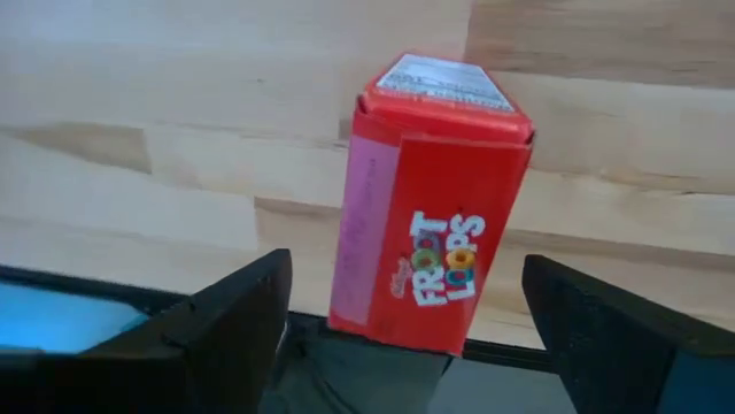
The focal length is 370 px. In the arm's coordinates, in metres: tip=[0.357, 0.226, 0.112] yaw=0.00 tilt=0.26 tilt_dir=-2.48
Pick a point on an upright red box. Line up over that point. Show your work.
Upright red box: pixel (431, 219)
Going straight down, the gripper lands at: (410, 269)
Error right in the picture ≈ 0.005 m
Error up in the picture ≈ 0.022 m
Picture right, in the arm's axes = (cos(yaw), sin(yaw)) = (cos(0.00), sin(0.00)) = (1.000, 0.000)
Picture up, in the arm's axes = (-sin(yaw), cos(yaw)) = (0.000, 1.000)
Move = error right * picture right + error up * picture up = 0.005 * (1.000, 0.000) + 0.022 * (0.000, 1.000) = (0.005, 0.022) m
Target = tip + move = (0.357, 0.226) + (0.005, 0.022) = (0.362, 0.248) m
Distance to move = sqrt(0.005^2 + 0.022^2) = 0.023 m
Lined up before moving (within 0.02 m)? 0.023 >= 0.02, so no
